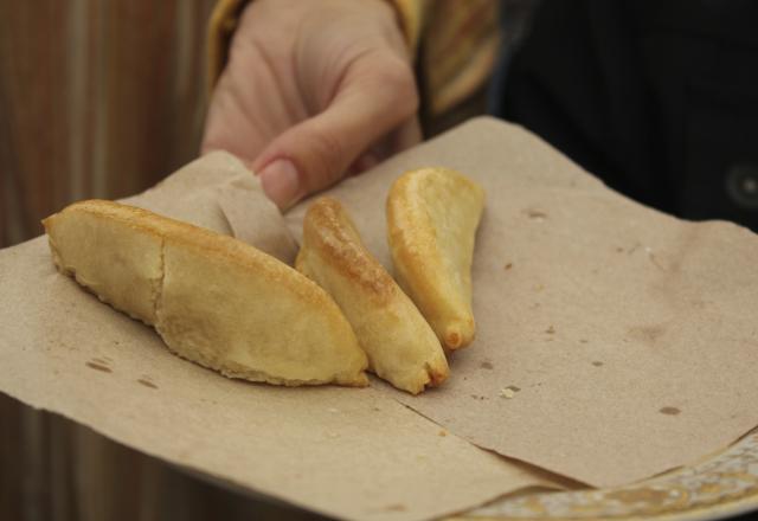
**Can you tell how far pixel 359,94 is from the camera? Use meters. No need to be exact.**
Pixel 359,94 is at a depth of 0.60 meters.

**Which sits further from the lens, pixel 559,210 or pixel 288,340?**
Of the two, pixel 288,340 and pixel 559,210, the farther is pixel 559,210.

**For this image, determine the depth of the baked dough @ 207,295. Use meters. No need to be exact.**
Relative to the camera, the baked dough @ 207,295 sits at a depth of 0.46 meters.

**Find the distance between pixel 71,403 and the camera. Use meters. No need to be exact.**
The image puts pixel 71,403 at a depth of 0.42 meters.

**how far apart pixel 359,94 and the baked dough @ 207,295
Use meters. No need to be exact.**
Pixel 359,94 and the baked dough @ 207,295 sit about 0.16 meters from each other.

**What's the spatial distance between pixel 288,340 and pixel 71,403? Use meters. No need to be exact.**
The direct distance between pixel 288,340 and pixel 71,403 works out to 0.08 meters.

